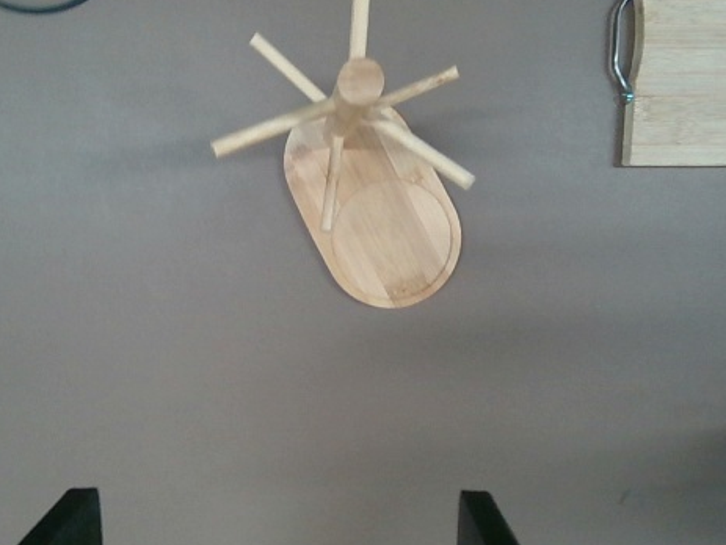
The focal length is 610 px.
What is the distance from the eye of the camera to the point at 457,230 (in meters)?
0.617

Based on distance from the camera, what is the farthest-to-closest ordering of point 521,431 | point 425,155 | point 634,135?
point 521,431 > point 634,135 > point 425,155

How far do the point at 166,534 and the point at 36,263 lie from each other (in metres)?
0.320

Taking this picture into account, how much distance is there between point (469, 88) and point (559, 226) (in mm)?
165

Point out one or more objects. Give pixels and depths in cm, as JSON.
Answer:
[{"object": "wooden mug tree", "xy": [361, 166], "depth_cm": 59.9}]

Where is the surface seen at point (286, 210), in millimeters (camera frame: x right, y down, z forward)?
(-78, -61, 606)

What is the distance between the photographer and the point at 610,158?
632 millimetres

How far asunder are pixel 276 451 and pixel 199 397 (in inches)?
3.96

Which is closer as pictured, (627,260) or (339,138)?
(339,138)

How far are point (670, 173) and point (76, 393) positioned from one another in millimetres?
649

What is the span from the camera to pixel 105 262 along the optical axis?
0.593 m

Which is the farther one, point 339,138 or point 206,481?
point 206,481

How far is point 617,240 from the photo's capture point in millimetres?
643

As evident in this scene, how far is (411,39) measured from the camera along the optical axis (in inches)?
23.59

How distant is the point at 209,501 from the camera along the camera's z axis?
2.080 feet

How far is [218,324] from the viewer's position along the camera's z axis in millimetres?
612

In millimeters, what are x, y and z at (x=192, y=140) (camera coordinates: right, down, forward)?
(-168, -129, 588)

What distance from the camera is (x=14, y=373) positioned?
596 mm
